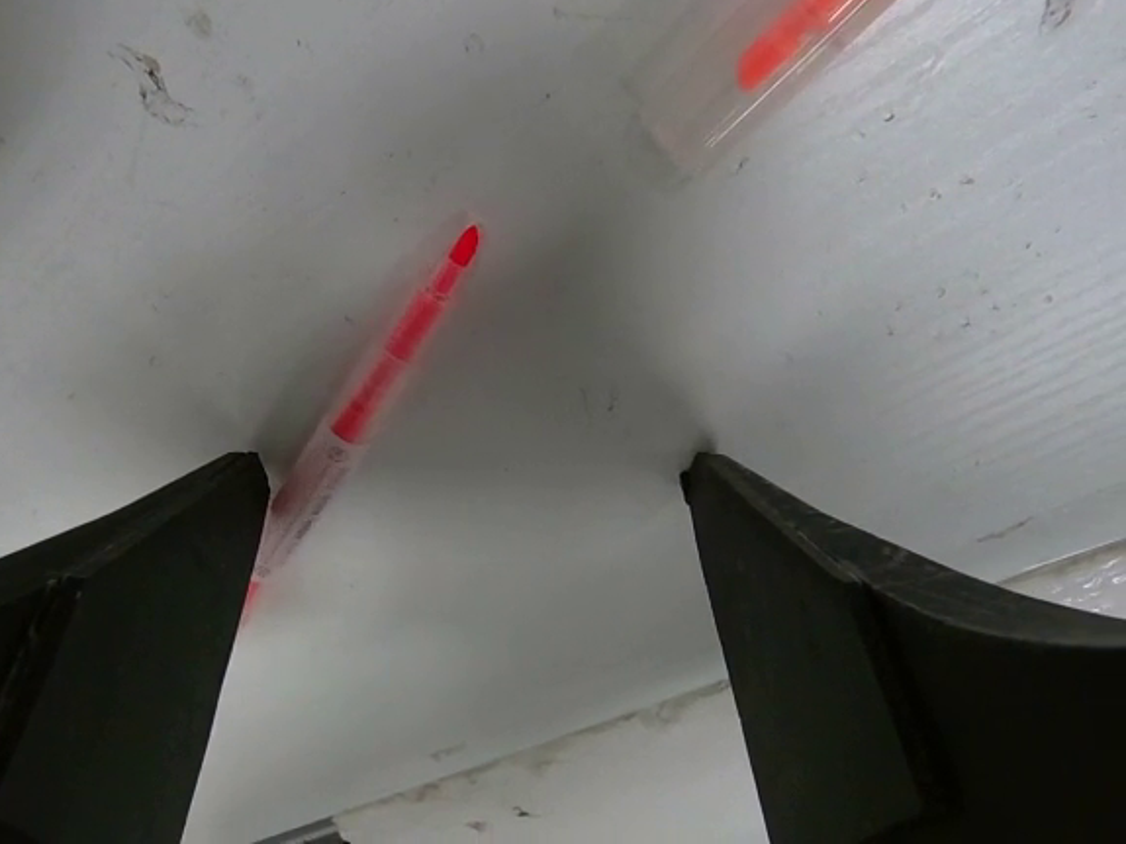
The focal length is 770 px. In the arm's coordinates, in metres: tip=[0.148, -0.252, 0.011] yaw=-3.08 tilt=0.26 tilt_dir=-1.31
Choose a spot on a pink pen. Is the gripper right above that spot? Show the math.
Pink pen: pixel (335, 447)
Spot straight below the gripper: (475, 466)
Offset right in the image ~ -0.027 m
Offset up in the image ~ 0.005 m
Image right, in the arm's axes = (cos(yaw), sin(yaw)) = (cos(-3.08), sin(-3.08)) = (-0.998, -0.062)
Image up, in the arm's axes = (-sin(yaw), cos(yaw)) = (0.062, -0.998)
Move = offset right * image right + offset up * image up = -0.027 * (-0.998, -0.062) + 0.005 * (0.062, -0.998) = (0.027, -0.003) m
New position = tip + move = (0.148, -0.252) + (0.027, -0.003) = (0.175, -0.255) m
Distance to move = sqrt(0.027**2 + (-0.003)**2) = 0.027 m
Lined up (within 0.02 m)? 0.027 >= 0.02, so no
